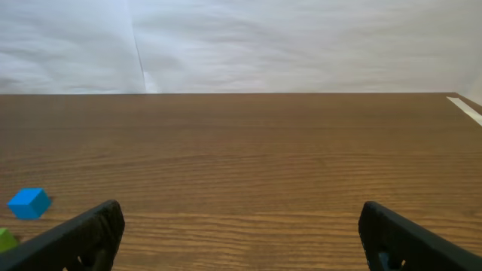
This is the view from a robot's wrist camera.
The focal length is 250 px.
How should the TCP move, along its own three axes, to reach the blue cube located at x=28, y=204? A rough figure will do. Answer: It's 0.26 m to the left, 0.14 m down and 0.14 m forward in the gripper's frame.
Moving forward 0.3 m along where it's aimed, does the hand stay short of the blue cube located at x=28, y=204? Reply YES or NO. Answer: NO
